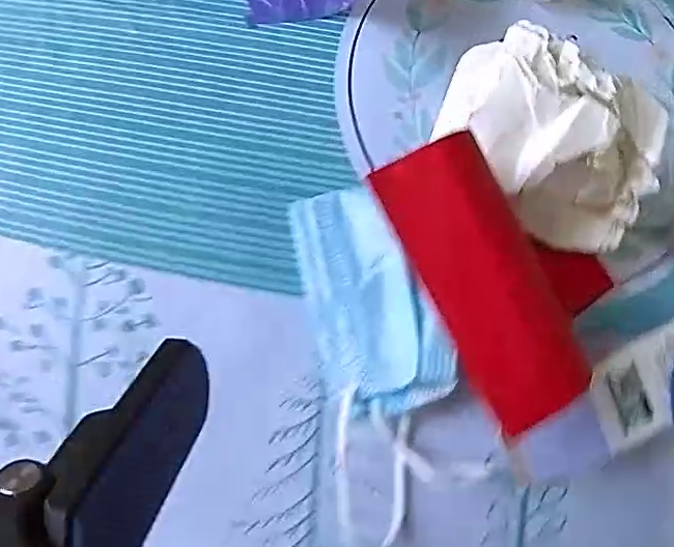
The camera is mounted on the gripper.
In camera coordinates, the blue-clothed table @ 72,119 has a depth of 26 cm.
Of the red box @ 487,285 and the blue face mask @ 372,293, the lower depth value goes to the red box.
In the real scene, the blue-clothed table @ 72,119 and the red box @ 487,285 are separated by 20 cm, point to point.
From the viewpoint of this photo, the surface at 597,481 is 24 cm away.
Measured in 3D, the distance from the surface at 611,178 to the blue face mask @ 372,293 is 10 cm.
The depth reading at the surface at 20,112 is 26 cm.
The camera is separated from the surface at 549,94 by 20 cm.
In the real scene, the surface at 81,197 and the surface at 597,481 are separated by 25 cm, point to point.
